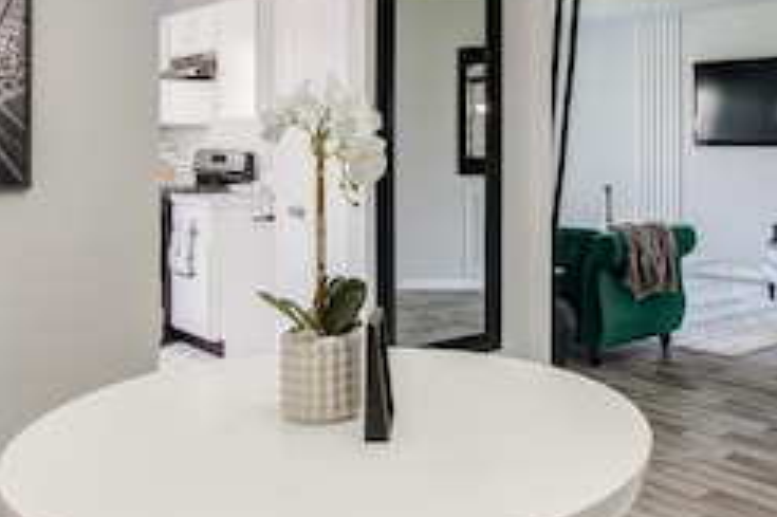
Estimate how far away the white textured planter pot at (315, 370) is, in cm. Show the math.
Edges: (319, 334), (319, 425)
True size ≈ 16.4 cm
Size in the image = 425 − 334 = 91 px
Focal length ≈ 890 px
Distance from the camera = focal length × true size / size in the image = 890 × 16.4 / 91 = 160.4 cm
